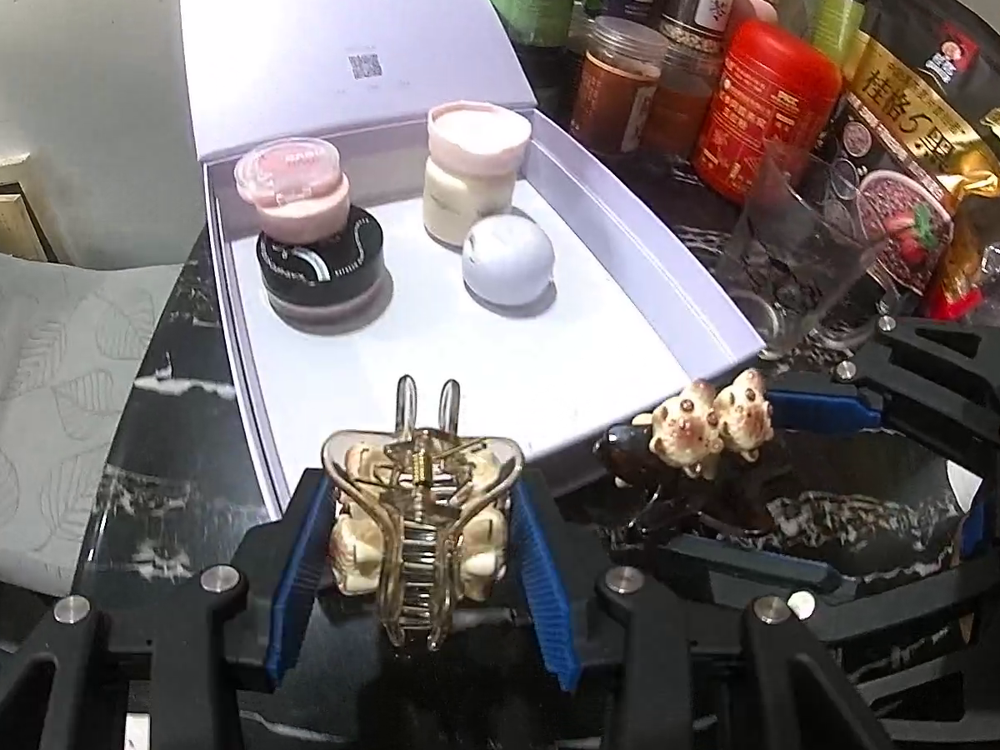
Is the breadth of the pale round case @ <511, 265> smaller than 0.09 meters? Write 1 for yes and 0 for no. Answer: 1
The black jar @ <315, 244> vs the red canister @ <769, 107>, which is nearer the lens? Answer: the black jar
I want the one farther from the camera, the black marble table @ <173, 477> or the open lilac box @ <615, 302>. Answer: the open lilac box
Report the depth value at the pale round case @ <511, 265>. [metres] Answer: around 0.259 meters
